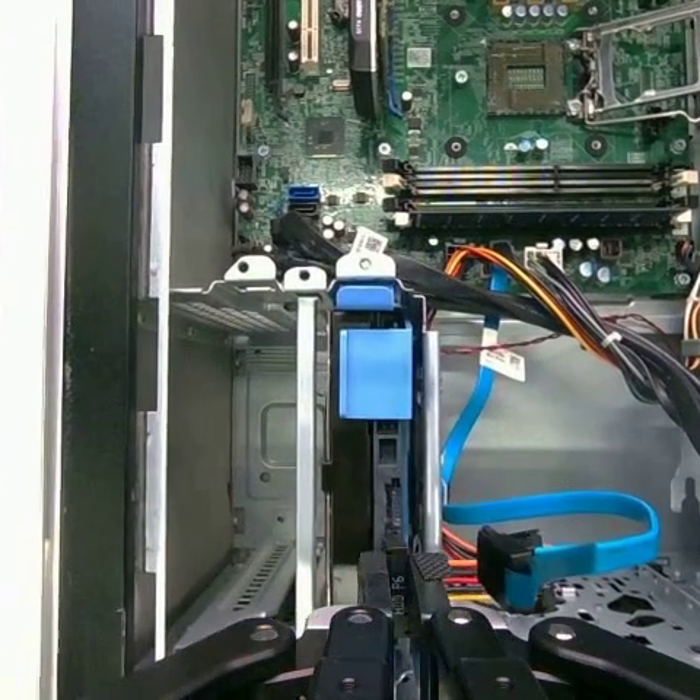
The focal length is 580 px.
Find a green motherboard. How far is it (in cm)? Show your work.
Pixel: (480, 76)
Edge pixels: (238, 148), (690, 148)
Apparent span = 690 - 238 = 452 px
Physical span ≈ 24.3 cm
Depth = focal length · physical span / apparent span = 580 · 24.3 / 452 = 31.2 cm
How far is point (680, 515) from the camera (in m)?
0.310
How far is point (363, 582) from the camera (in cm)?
13.7
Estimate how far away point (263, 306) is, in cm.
21.0
